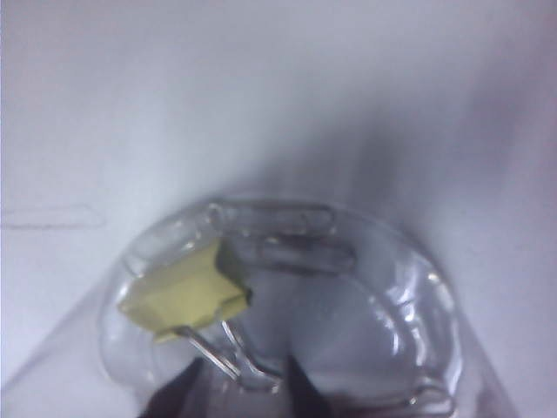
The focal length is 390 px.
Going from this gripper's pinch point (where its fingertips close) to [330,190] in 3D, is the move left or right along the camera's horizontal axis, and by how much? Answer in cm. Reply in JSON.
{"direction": "right", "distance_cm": 1.8}

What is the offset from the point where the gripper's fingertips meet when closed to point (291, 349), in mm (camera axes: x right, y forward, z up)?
(11, 8, 2)

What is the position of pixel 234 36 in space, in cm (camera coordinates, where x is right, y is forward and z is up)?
(-0.9, 7.0, 3.1)

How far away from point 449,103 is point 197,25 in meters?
0.047

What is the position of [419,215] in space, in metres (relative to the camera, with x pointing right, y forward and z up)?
(0.028, 0.081, -0.001)

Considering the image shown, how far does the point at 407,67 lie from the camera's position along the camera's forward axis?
0.230ft

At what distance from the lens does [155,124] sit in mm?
77

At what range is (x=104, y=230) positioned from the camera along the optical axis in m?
0.089

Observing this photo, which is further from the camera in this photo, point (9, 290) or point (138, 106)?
point (9, 290)

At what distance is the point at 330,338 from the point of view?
101 mm

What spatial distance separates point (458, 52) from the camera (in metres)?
0.068

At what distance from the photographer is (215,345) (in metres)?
0.102

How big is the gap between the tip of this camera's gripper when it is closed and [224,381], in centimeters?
1.4

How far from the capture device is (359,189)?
80 mm

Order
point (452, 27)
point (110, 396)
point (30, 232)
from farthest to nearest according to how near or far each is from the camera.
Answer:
point (110, 396) > point (30, 232) > point (452, 27)

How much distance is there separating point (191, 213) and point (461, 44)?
0.061m

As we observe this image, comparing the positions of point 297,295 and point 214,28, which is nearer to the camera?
point 214,28

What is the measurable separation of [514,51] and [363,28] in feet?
0.086

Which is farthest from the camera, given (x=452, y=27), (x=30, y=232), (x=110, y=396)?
(x=110, y=396)

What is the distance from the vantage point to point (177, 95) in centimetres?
7.5

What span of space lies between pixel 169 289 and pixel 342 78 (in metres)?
0.059

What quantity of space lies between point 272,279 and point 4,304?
0.068 meters

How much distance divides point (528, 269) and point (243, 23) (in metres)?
0.076

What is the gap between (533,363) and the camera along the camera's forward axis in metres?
0.095

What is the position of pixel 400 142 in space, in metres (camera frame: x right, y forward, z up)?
(0.022, 0.075, 0.013)

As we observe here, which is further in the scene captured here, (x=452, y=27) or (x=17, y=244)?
(x=17, y=244)
